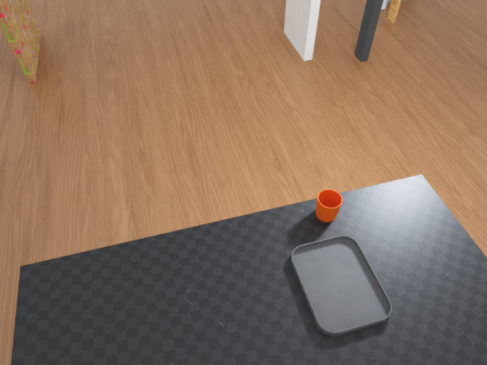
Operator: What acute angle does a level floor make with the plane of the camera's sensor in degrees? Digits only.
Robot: 41
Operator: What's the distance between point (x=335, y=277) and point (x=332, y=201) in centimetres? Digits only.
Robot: 21.0
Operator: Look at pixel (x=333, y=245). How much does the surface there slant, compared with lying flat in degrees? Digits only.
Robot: 1
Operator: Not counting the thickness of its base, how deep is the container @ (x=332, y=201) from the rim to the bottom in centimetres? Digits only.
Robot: 6.1
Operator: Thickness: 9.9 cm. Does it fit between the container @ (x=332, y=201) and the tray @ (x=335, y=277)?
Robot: no
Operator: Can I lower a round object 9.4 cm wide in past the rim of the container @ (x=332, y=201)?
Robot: no
